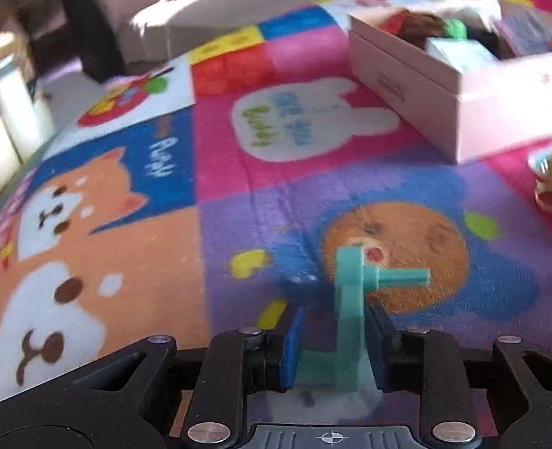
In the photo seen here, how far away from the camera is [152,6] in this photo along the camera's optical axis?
66.84 inches

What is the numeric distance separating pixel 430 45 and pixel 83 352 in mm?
328

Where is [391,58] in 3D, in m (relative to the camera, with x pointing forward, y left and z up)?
(0.303, -0.090, 0.133)

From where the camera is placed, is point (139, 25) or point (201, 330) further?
point (139, 25)

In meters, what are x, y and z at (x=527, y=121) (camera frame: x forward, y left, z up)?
(0.253, -0.179, 0.074)

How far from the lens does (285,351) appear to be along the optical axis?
10.1 cm

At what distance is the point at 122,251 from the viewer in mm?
261

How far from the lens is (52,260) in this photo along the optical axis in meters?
0.27

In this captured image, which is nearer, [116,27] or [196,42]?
[196,42]

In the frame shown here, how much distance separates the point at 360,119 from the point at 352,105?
1.11 inches

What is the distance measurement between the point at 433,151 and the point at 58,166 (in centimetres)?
36.1

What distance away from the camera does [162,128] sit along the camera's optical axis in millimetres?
397

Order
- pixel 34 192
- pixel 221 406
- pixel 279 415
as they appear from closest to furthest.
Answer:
pixel 221 406, pixel 279 415, pixel 34 192

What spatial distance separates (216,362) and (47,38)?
4213 millimetres

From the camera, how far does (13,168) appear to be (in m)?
0.65

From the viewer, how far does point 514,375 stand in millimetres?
71

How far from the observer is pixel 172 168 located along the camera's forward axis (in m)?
0.33
